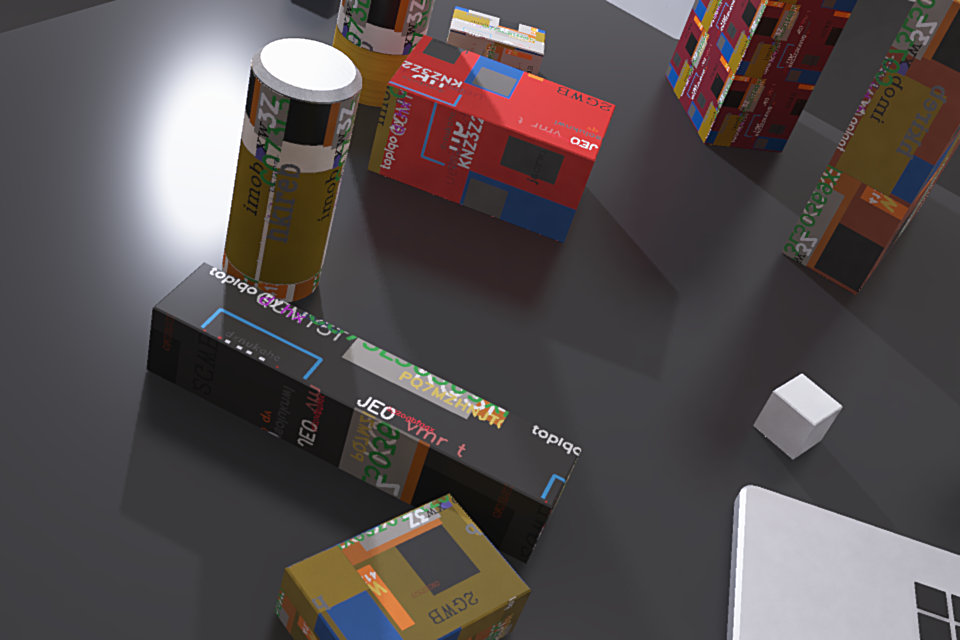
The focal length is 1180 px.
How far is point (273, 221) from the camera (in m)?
0.590
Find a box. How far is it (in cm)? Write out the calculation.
Position in the image: (498, 39)
Opposite edges: (450, 27), (543, 54)
Size in the image = √((543 − 450)² + (54 − 27)²) = 97 px
True size ≈ 6.9 cm
Distance = focal length × true size ÷ size in the image = 1180 × 6.9 ÷ 97 = 83.9 cm
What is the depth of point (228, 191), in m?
0.694
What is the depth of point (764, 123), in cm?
88.0
